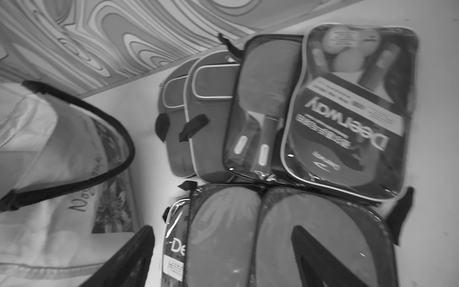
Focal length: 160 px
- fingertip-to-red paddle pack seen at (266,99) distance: 10.0 in.
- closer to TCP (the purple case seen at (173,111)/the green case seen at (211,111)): The green case.
